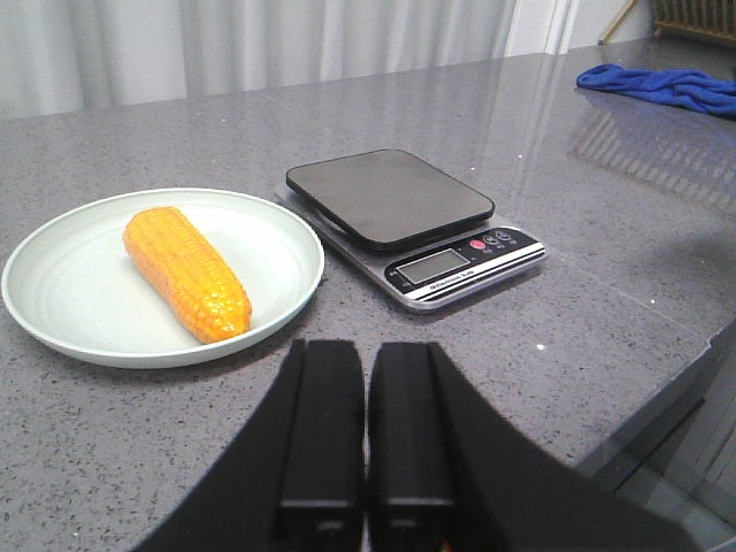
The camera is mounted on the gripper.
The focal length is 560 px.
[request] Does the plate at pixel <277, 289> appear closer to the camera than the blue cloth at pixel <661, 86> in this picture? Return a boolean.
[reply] true
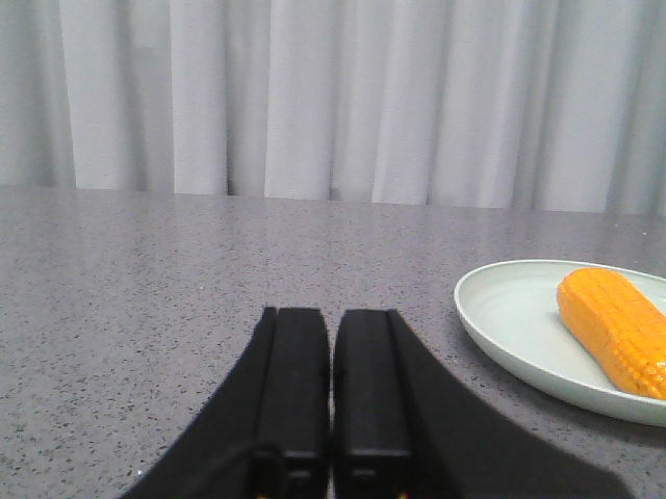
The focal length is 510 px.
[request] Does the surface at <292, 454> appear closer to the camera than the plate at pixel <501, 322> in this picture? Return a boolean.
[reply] true
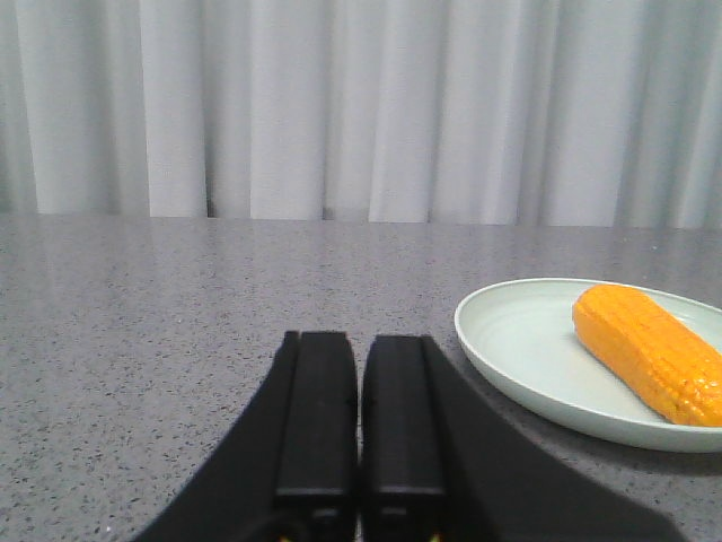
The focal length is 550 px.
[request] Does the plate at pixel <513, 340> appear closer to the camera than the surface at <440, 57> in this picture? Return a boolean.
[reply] true
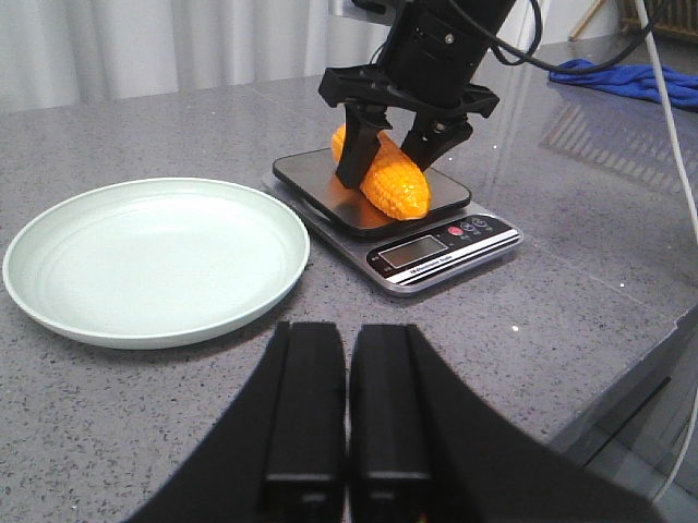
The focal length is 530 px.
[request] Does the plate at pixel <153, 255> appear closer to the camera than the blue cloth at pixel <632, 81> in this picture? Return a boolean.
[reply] true
